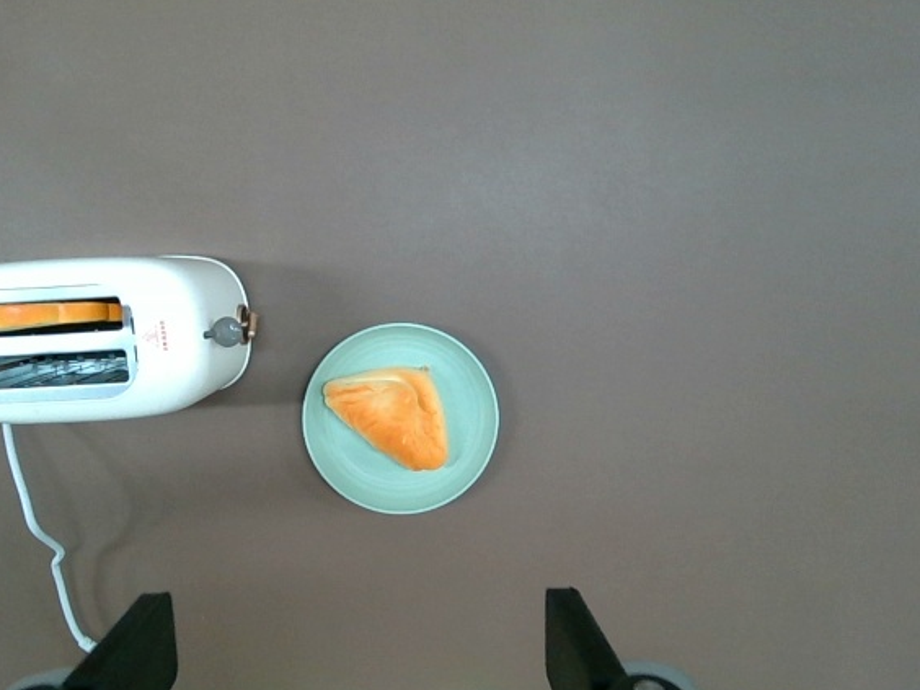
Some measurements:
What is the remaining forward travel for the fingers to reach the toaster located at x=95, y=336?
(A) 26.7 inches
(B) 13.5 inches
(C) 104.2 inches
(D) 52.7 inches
(B) 13.5 inches
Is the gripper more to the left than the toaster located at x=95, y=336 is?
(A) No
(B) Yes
(A) No
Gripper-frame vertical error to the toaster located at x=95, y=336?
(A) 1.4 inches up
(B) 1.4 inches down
(A) 1.4 inches up
